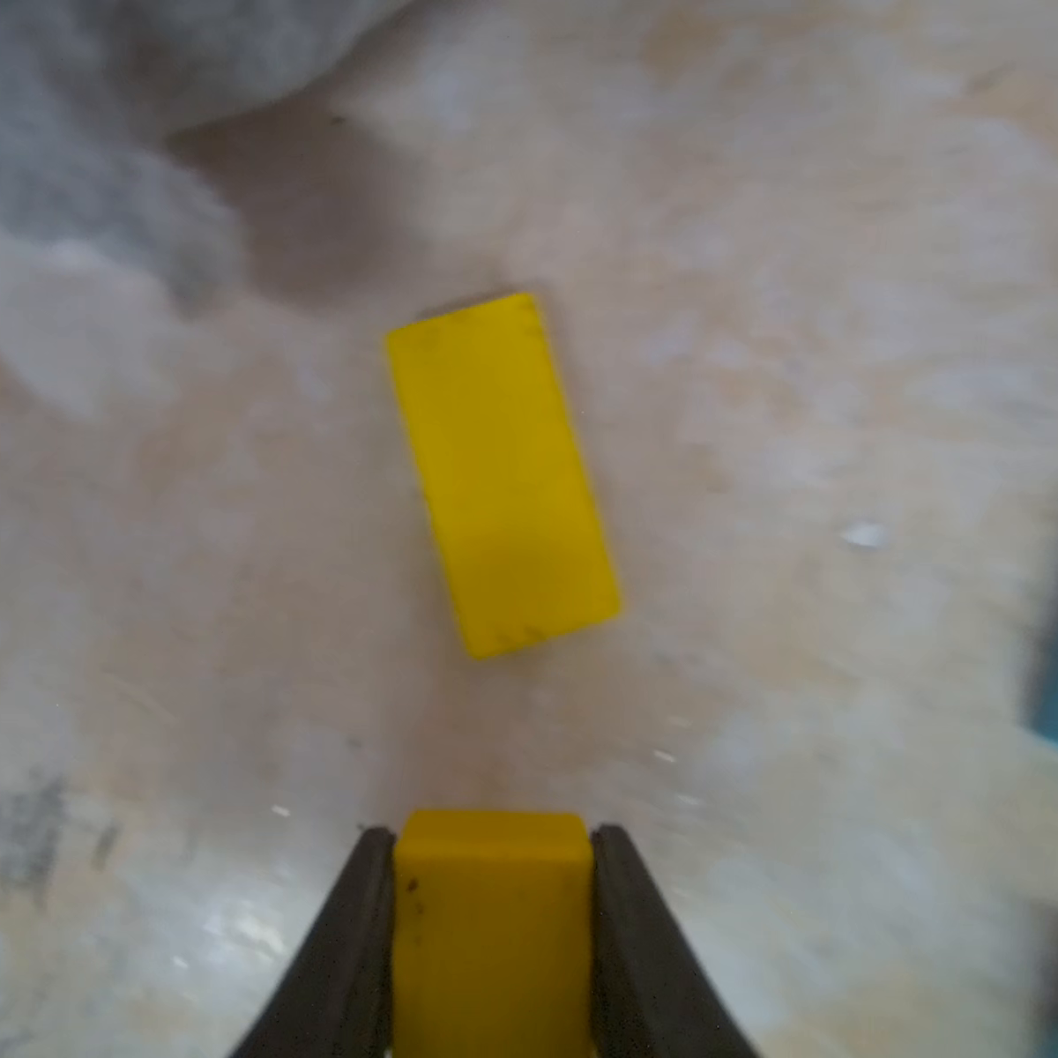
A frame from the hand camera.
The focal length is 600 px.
Measured side to side, is the yellow block seen at (507, 490) larger than 1 cm?
[1] No
[2] Yes
Answer: [2]
How much length does the yellow block seen at (507, 490) have?
[1] 3.4 cm
[2] 6.0 cm
Answer: [2]
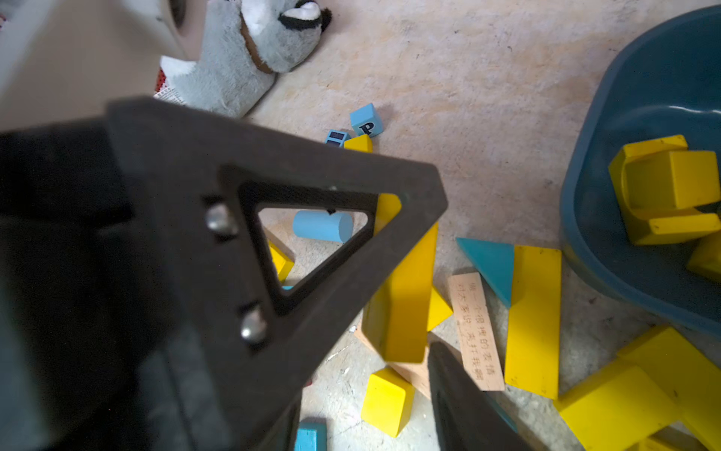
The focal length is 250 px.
Measured side to side, is the blue cube seen at (366, 123) larger than 5 cm?
[1] No
[2] Yes
Answer: [1]
